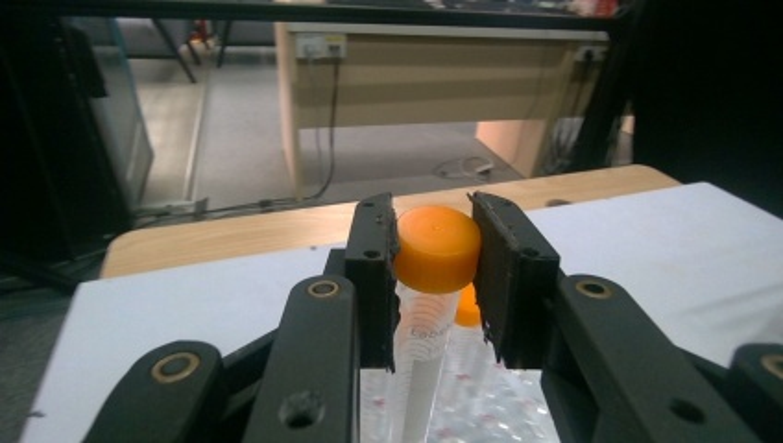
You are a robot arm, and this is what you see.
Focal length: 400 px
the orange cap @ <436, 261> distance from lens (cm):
9.5
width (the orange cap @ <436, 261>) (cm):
1.9
